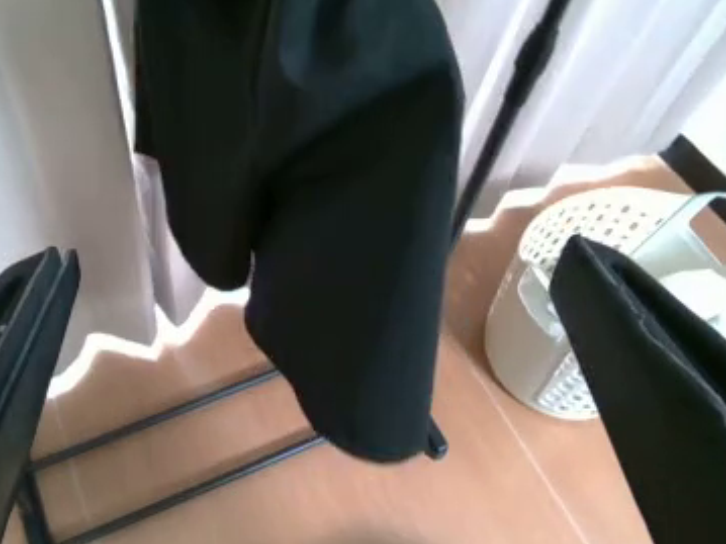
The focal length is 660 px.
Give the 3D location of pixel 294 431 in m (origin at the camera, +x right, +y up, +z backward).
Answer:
(-0.139, -0.320, -1.309)

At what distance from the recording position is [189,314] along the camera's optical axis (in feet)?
4.525

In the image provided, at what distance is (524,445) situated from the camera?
54.26 inches

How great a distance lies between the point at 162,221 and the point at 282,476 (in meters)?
0.542

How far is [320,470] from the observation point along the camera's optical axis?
1275 millimetres

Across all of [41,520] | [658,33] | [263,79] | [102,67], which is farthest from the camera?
[658,33]

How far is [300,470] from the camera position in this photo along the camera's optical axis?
126.8cm

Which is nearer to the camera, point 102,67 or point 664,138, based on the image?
point 102,67

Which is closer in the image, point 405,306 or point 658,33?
point 405,306

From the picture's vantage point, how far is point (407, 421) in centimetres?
65.3

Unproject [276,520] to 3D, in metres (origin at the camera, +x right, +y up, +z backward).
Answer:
(-0.162, -0.464, -1.203)

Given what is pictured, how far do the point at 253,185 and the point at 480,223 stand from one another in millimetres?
1179

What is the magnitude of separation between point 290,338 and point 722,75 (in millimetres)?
1456

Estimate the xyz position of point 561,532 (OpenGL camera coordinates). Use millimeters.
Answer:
(368, -493, -1287)

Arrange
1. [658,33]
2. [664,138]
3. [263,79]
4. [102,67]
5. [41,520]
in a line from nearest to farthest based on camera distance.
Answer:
[263,79]
[102,67]
[41,520]
[658,33]
[664,138]

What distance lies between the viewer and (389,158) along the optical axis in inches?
18.53

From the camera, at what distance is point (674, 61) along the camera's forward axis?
5.042ft

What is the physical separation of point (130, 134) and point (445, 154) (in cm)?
61.2

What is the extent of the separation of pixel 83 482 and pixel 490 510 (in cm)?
77.6

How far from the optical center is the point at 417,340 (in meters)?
0.580

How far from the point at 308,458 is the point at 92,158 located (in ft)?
2.310

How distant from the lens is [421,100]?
429 mm

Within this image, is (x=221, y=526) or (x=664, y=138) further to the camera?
(x=664, y=138)
